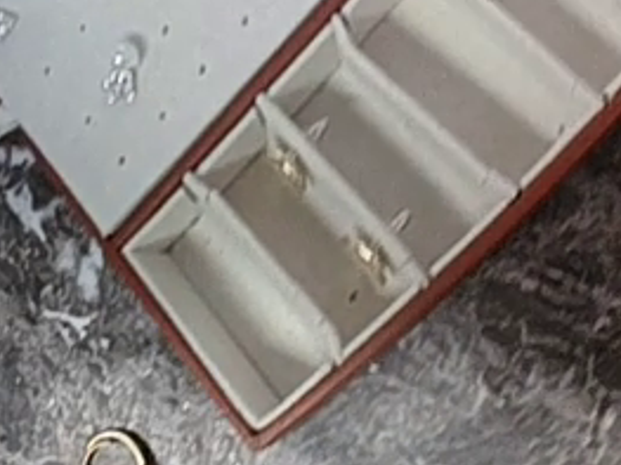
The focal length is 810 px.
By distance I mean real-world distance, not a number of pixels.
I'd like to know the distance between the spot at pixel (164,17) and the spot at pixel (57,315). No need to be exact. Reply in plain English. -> Going straight from the spot at pixel (164,17) to the spot at pixel (57,315) covers 9cm.
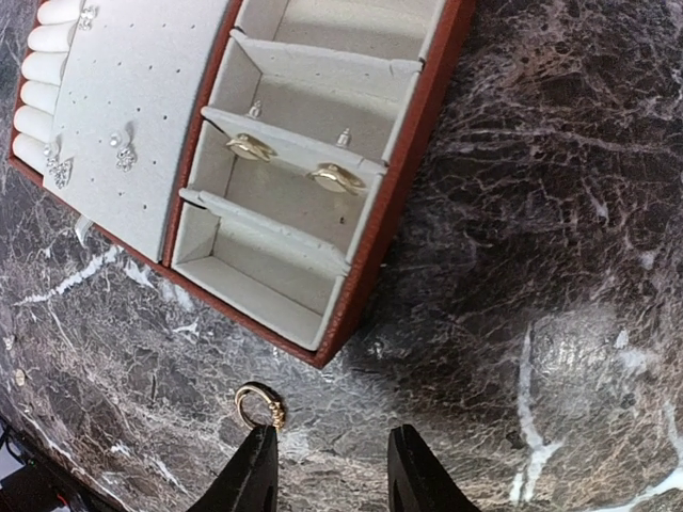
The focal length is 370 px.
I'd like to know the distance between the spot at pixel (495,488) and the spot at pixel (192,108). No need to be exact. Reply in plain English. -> Going straight from the spot at pixel (495,488) to the spot at pixel (192,108) covers 16cm.
